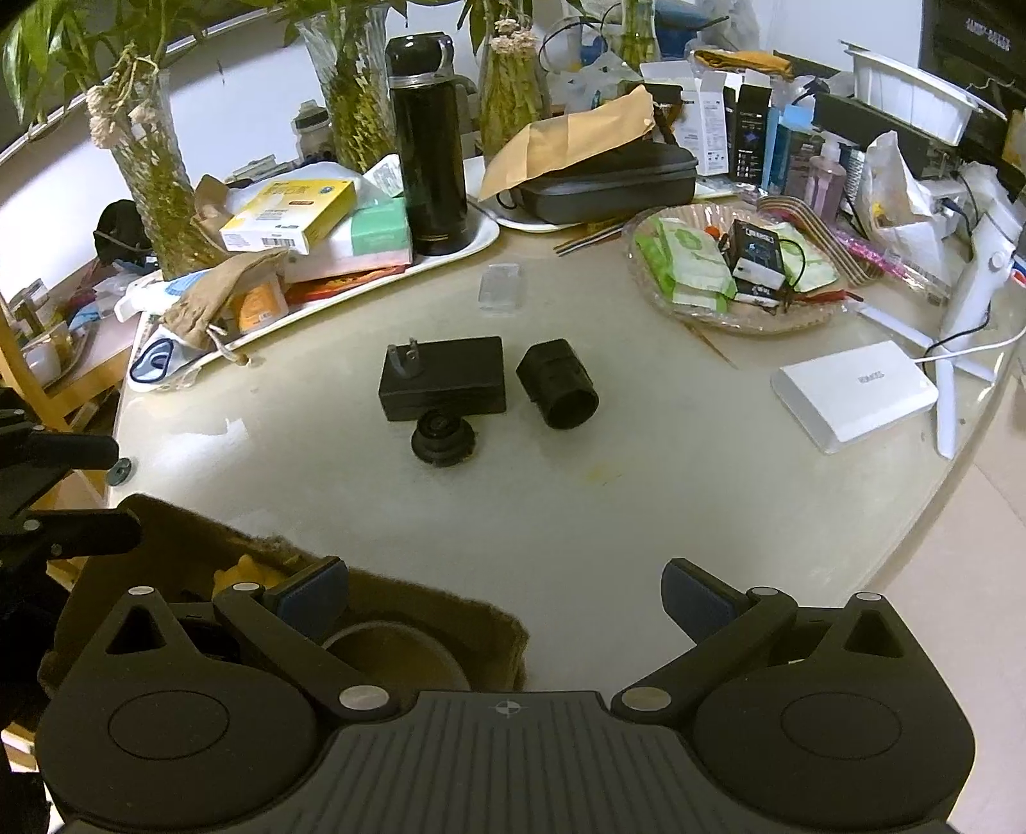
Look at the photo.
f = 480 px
Operator: Is the short tube thinner than 9 centimeters across?
Robot: Yep
Operator: How far should the plug adapter @ (443, 377) move left/right, up/down and forward/back, in the camera's frame, to reach where the brown box @ (398, 597) is? Use centimetres. Roughly is fine.
Robot: Left by 0 centimeters / down by 11 centimeters / back by 14 centimeters
Operator: Should the brown box @ (398, 597) go down or up in the frame in order to reach the short tube?
Robot: Up
Operator: Which direction must the white power bank be moved, horizontally, to be centred in the photograph?
Robot: Left
Operator: For the white power bank, the stationary target, which direction must the short tube be moved horizontally in the image?
Robot: Right
